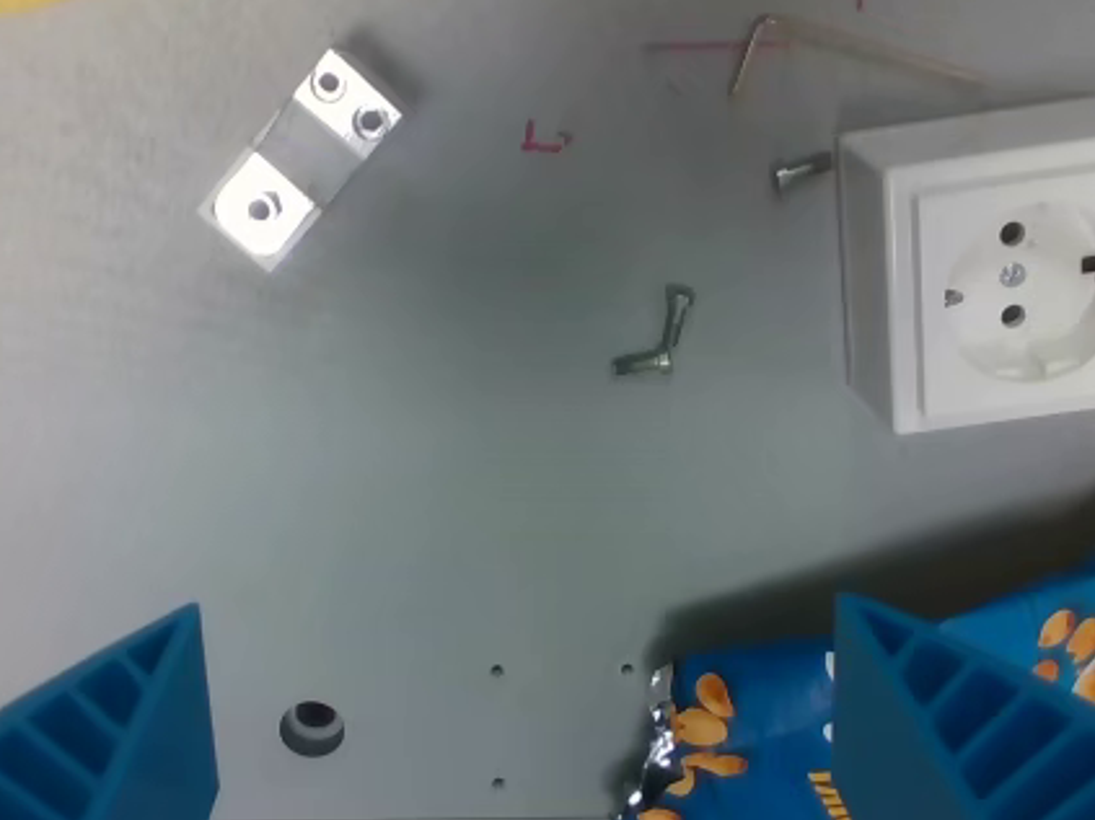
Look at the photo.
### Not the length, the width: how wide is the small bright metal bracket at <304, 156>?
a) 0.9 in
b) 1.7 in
a)

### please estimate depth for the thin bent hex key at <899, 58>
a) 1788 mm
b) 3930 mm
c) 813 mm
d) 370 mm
d)

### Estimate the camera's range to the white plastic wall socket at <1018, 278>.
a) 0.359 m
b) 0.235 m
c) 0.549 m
a)

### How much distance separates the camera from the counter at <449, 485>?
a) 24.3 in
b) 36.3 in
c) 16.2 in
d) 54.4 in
c)

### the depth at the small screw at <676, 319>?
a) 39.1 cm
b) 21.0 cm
a)

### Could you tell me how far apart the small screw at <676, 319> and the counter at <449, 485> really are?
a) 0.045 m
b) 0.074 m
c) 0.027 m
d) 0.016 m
b)

